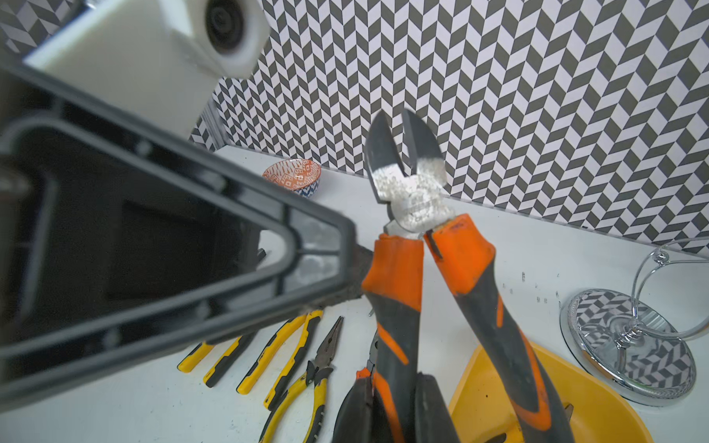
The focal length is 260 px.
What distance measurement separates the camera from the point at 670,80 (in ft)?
1.059

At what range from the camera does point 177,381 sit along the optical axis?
32.5 centimetres

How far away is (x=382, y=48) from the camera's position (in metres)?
0.480

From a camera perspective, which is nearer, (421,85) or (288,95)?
(421,85)

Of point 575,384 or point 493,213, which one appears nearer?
point 575,384

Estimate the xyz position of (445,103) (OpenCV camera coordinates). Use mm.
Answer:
(170, -200, 476)

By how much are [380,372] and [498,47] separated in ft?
1.600

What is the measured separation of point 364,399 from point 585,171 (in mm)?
551

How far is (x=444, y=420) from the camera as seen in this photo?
59 millimetres

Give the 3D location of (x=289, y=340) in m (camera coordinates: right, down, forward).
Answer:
(-0.084, 0.151, 0.351)

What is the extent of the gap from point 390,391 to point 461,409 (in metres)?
0.277

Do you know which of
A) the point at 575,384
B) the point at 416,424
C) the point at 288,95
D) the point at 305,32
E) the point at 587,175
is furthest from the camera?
the point at 288,95

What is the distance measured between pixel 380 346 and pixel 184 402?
1.126ft

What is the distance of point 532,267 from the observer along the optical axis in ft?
1.393

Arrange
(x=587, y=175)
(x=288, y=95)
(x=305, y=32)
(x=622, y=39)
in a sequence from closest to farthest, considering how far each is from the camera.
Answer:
(x=622, y=39)
(x=587, y=175)
(x=305, y=32)
(x=288, y=95)

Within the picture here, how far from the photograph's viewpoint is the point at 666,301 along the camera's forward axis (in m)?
0.360

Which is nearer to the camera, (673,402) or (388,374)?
(388,374)

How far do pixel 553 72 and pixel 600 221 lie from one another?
27.7 cm

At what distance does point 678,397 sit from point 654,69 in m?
0.395

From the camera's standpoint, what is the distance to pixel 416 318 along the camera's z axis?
0.077 metres

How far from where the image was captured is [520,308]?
1.206 ft

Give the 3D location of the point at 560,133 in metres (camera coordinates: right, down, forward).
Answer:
(0.346, -0.138, 0.415)

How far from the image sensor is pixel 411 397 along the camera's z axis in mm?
70
